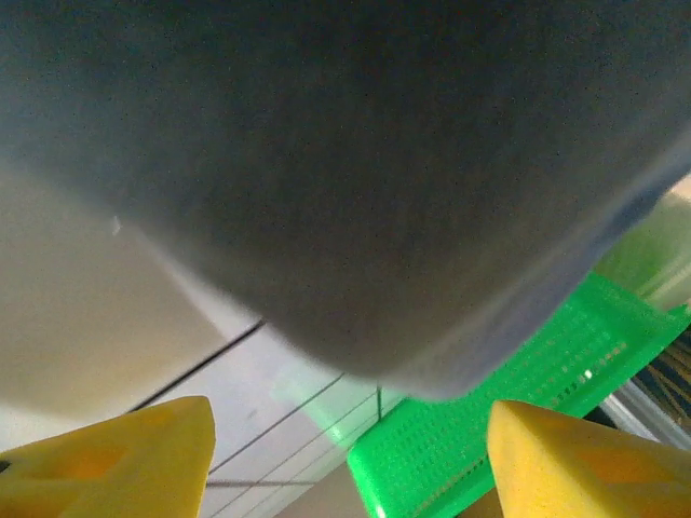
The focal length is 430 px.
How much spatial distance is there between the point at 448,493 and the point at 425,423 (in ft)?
0.200

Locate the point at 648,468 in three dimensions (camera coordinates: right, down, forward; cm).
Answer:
(4.7, 3.2, 6.6)

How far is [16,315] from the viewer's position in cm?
5.7

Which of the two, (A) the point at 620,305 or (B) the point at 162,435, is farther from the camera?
(A) the point at 620,305

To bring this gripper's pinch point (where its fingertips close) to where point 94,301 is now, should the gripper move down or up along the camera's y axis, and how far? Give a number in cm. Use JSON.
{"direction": "up", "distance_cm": 2.8}

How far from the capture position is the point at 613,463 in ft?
0.236

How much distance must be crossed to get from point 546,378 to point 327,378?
0.833ft

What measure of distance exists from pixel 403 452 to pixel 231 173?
394 millimetres

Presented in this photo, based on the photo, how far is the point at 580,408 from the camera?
1.089 ft

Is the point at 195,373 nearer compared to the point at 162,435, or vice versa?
the point at 162,435

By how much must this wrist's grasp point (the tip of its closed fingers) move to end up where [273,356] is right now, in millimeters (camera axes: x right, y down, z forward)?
(-22, -5, 35)

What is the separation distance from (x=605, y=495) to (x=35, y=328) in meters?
0.083

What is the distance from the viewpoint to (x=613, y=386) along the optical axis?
327 millimetres

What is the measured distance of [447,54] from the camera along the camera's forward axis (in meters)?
0.069

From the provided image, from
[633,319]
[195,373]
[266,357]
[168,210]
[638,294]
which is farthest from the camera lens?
[638,294]

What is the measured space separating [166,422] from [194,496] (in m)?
0.020

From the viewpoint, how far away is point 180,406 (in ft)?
0.272

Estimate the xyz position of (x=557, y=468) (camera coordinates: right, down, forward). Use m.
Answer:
(0.033, 0.032, 0.065)

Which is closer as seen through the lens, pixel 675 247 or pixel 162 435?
pixel 162 435

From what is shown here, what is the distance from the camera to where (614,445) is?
0.071 m

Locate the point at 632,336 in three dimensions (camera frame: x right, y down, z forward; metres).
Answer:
(0.232, 0.060, 0.339)

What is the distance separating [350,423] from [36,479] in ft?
0.928

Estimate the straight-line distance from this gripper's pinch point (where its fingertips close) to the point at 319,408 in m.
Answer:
0.134

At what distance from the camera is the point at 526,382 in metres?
0.367

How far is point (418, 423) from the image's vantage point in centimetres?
40.3

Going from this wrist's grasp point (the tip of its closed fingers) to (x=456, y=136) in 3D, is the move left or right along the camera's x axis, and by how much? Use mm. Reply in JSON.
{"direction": "right", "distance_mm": 21}

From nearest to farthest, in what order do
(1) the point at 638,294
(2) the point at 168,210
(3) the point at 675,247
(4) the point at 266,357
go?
(2) the point at 168,210 → (4) the point at 266,357 → (3) the point at 675,247 → (1) the point at 638,294
